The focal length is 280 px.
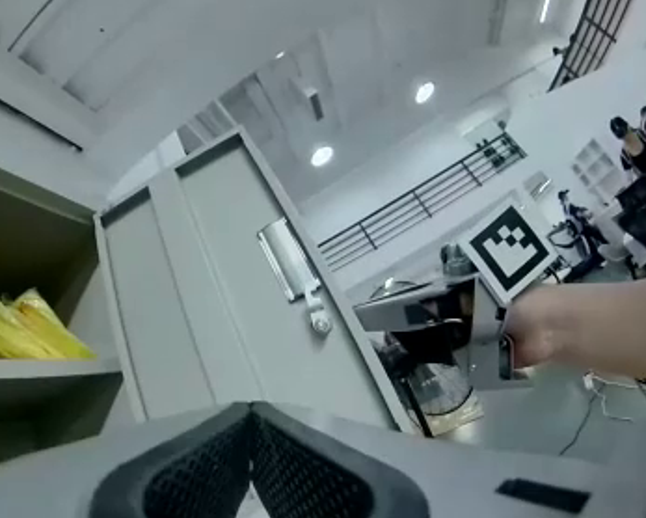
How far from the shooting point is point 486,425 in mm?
2659

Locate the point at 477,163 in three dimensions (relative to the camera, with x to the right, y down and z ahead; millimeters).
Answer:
(3626, -2163, 6320)

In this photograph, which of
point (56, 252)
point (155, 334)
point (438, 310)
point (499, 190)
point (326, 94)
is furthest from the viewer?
point (499, 190)

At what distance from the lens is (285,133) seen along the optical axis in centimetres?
500.1

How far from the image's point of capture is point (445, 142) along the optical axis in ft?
21.547

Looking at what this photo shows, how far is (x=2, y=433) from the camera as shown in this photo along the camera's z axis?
9.39 inches

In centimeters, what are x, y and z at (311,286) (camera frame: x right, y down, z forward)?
(-1.1, 2.7, 28.6)

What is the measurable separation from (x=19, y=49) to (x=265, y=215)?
4.390 ft

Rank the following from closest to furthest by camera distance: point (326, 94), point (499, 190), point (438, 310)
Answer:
point (438, 310) < point (326, 94) < point (499, 190)

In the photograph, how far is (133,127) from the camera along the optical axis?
0.952m

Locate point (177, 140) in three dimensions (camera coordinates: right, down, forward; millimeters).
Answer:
(-1346, -1175, 2358)

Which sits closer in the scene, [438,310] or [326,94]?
[438,310]

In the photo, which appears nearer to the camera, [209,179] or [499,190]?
[209,179]

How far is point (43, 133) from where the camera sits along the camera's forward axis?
0.721 meters

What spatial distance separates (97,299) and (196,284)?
201mm

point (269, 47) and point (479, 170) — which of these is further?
point (479, 170)

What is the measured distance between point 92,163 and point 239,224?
1185 millimetres

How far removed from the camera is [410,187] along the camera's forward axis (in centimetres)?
648.9

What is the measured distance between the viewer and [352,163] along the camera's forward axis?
22.025ft

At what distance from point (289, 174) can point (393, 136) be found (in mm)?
2823

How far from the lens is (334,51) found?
410.0cm

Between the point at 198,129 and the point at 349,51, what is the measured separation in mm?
2852

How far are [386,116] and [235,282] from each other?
22.040 ft
